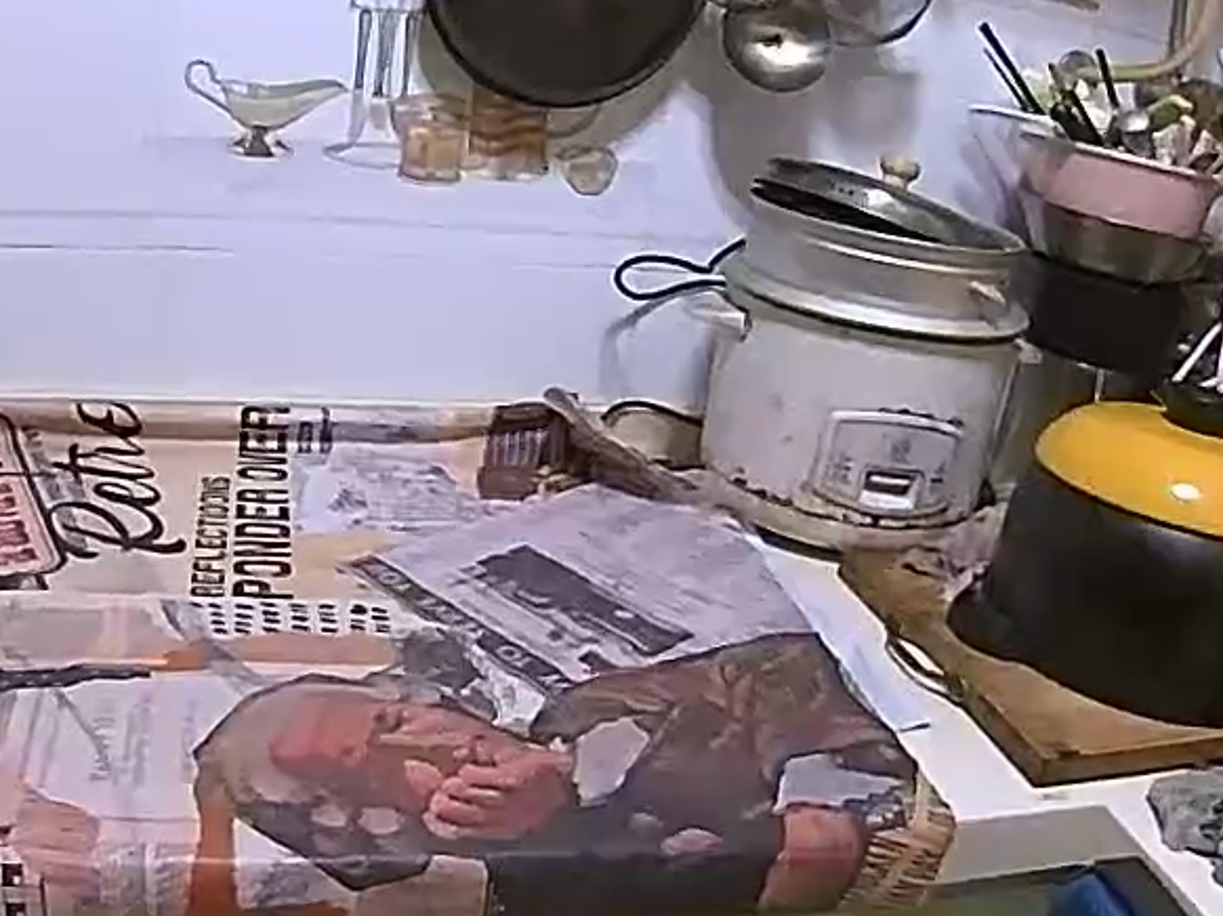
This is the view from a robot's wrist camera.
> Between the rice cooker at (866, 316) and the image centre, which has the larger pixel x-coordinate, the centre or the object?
The object
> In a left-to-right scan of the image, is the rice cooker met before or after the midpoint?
After
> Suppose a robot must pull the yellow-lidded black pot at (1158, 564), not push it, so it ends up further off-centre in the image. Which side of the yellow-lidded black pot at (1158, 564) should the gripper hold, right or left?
Right
